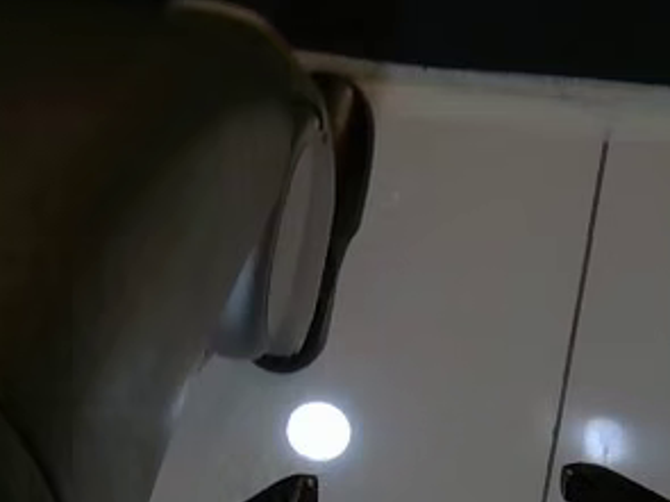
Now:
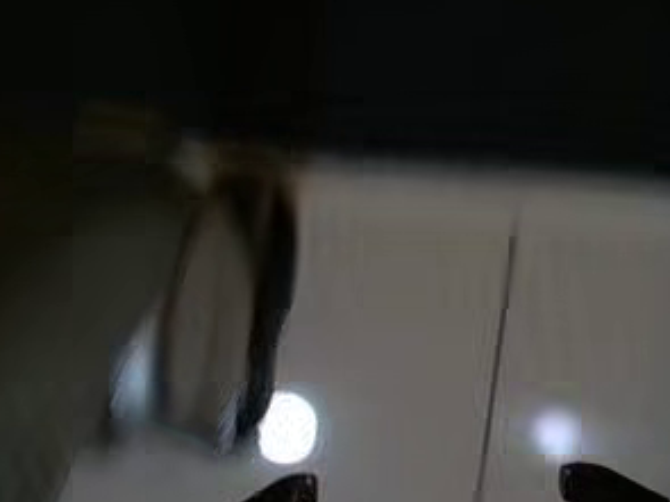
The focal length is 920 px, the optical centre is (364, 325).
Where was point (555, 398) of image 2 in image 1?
[645, 323]
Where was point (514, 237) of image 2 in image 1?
[610, 152]
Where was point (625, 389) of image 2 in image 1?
out of view
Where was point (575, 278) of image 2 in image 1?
out of view
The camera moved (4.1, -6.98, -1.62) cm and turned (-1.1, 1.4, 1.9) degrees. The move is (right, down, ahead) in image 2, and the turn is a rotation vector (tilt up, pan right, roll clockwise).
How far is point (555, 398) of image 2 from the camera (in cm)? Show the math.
In image 1: (645, 323)
Lens distortion: small
Without the rotation = (645, 323) rotated by (1.1, -1.4, -1.9) degrees = (620, 297)
Parallax in y = 297 - 398 = -101 px
Pixels from centre = 297 - 325 = -28 px
Depth = (focal length × move down - pixels from centre × move ahead) / parallax = (920 × (-6.98) - (-28) × (-1.62)) / (-101) = (-6421.6 - 45.36) / (-101) = -6466.96 / (-101) = 64.0 cm
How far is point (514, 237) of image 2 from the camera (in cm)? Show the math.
In image 1: (610, 152)
Lens distortion: small
Without the rotation = (610, 152) rotated by (1.1, -1.4, -1.9) degrees = (581, 127)
Parallax in y = 127 - 237 = -110 px
Pixels from centre = 127 - 325 = -198 px
Depth = (focal length × move down - pixels from centre × move ahead) / parallax = (920 × (-6.98) - (-198) × (-1.62)) / (-110) = (-6421.6 - 320.76) / (-110) = -6742.36 / (-110) = 61.3 cm
